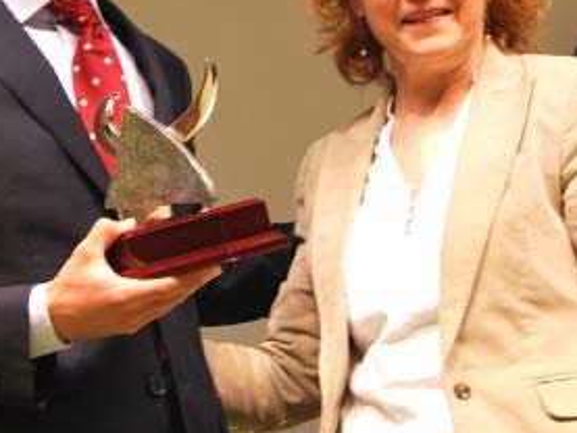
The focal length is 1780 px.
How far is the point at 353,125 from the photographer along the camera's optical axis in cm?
246

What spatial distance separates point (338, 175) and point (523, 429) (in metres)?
0.46

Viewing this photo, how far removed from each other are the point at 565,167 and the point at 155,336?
1.79ft

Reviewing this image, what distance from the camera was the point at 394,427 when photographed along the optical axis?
2172 millimetres

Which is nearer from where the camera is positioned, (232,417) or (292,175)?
(232,417)

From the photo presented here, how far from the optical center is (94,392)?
2084 mm

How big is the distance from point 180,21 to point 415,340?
248 cm

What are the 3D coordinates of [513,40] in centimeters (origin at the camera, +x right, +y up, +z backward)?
(31, 24, -244)

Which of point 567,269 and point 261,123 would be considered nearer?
point 567,269

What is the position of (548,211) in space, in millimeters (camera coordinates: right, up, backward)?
(317, 7, -2173)

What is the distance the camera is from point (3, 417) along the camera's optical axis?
2.06 m

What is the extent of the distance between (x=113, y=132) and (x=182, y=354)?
33 cm

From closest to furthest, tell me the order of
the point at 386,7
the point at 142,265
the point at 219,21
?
the point at 142,265
the point at 386,7
the point at 219,21

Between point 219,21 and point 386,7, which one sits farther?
point 219,21

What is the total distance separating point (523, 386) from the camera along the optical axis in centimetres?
211

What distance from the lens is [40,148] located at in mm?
2095

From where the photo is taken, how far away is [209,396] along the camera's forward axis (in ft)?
7.35

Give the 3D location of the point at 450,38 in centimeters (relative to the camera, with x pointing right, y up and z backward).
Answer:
(21, 23, -230)

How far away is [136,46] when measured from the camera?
7.75 feet

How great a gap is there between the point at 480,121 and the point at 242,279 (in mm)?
429

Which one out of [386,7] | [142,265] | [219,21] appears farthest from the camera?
[219,21]

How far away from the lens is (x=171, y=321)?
2.21 m

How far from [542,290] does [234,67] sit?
2495mm
